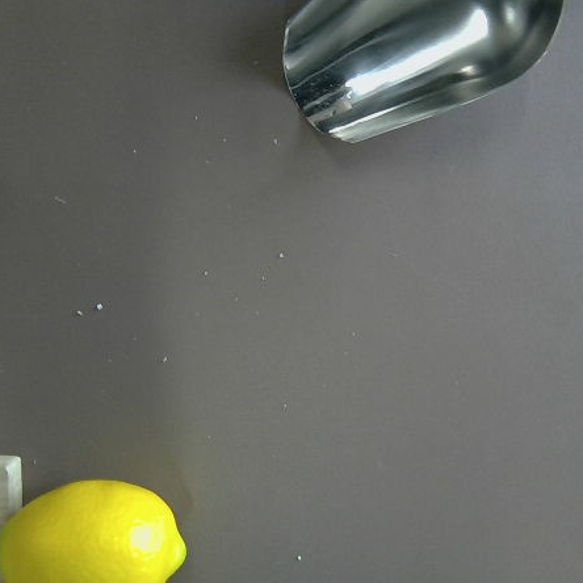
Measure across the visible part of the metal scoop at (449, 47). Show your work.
True span ≈ 13.6 cm
Endpoints: (284, 47), (546, 47)
Span in pixels = 546 − 284 = 262 px
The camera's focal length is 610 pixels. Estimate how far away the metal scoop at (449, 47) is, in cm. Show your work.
Depth = focal length × true span ÷ span in pixels = 610 × 13.6 ÷ 262 = 31.7 cm
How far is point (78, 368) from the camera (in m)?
0.336
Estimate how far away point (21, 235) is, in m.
0.325
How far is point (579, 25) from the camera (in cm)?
35.2
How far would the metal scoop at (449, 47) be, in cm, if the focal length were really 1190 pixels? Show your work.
Depth = focal length × true span ÷ span in pixels = 1190 × 13.6 ÷ 262 = 61.8 cm
